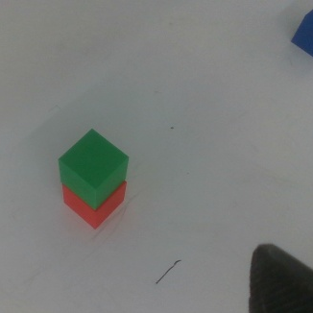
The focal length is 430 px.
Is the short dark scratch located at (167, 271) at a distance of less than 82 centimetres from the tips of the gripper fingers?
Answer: Yep.
